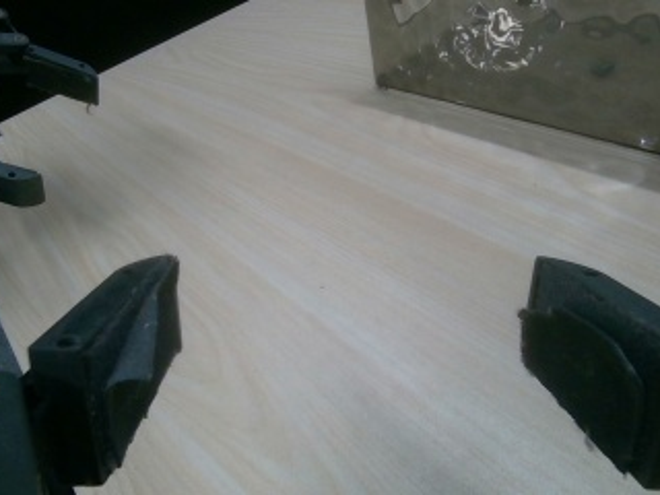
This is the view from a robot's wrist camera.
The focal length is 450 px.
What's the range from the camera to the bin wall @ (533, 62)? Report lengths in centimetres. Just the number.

23.6

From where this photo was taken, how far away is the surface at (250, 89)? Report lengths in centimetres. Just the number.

37.1

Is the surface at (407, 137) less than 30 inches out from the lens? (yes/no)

Yes.

